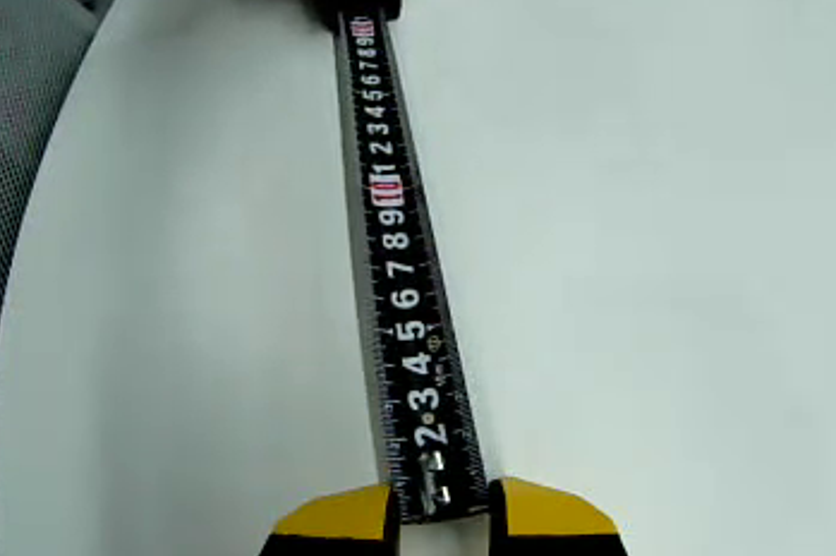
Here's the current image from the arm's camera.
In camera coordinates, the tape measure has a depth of 115 mm.
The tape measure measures 25 mm across.
